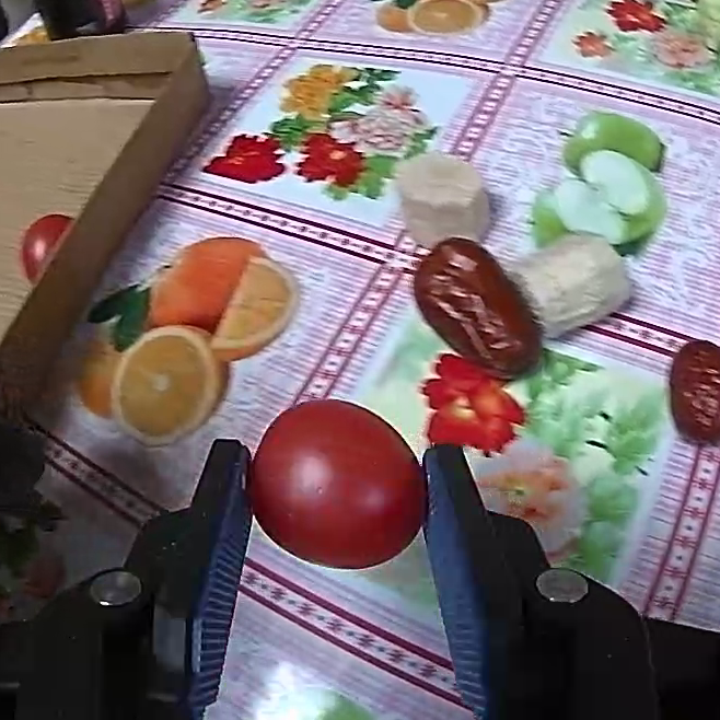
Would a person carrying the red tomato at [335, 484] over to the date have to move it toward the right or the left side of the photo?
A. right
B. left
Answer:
A.
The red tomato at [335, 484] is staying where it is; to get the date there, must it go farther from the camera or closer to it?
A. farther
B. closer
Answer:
B.
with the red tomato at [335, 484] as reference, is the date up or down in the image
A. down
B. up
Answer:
B.
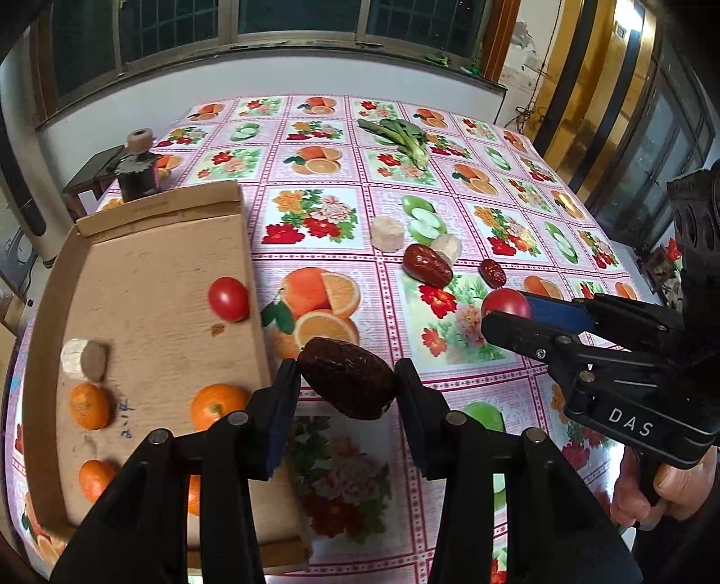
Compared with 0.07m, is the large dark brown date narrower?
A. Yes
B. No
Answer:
A.
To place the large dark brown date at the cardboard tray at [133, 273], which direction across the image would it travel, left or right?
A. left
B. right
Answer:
A.
